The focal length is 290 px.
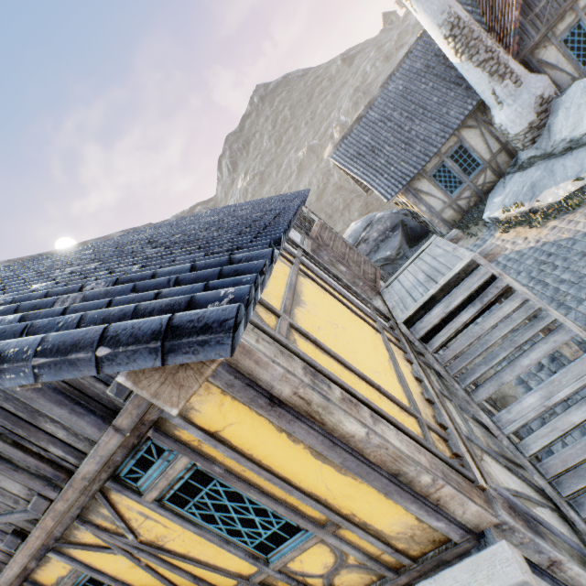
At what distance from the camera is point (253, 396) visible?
2.11 metres

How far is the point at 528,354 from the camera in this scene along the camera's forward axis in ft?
13.7

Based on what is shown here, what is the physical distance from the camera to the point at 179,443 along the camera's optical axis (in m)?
2.35

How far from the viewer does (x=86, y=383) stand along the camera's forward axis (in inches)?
74.4

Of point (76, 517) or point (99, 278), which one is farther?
point (76, 517)

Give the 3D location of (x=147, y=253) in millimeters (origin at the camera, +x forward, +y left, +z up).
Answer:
(2689, 1332, 366)

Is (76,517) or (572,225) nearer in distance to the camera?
(76,517)

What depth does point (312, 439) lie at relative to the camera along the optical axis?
222cm

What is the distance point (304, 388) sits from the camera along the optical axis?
2.14 meters

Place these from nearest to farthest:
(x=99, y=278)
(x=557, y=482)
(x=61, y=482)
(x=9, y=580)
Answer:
(x=99, y=278), (x=61, y=482), (x=9, y=580), (x=557, y=482)

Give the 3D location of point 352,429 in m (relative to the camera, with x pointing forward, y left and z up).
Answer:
(2.25, -0.46, -1.05)

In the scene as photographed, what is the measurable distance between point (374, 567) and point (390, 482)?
44.6 inches

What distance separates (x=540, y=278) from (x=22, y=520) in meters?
10.1

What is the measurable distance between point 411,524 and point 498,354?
2.98m

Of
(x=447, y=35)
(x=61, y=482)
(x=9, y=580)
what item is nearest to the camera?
(x=61, y=482)

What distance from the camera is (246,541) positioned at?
279 cm

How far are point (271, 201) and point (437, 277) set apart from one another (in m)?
4.32

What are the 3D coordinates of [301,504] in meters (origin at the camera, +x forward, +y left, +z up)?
(2.55, -0.08, -1.83)

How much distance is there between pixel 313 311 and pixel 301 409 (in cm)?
138

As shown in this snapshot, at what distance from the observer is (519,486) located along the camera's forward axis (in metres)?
3.41

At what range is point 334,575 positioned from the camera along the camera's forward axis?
289 cm

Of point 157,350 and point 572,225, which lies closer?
point 157,350

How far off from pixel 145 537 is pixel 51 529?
0.84 m
